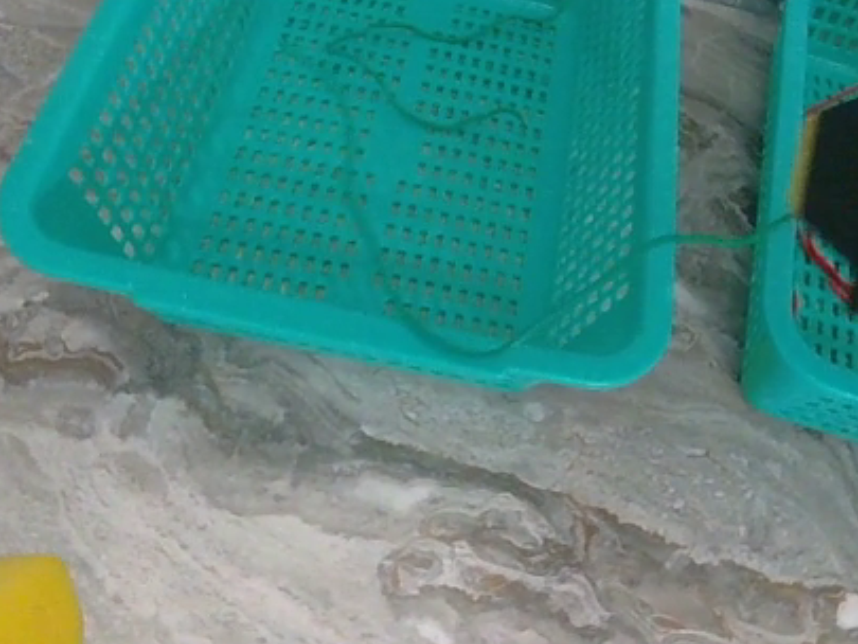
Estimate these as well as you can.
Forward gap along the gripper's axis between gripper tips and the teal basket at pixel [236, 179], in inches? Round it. approximately 14 inches
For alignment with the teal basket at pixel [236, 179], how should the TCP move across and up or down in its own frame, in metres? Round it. 0.14 metres to the left and 0.07 metres down
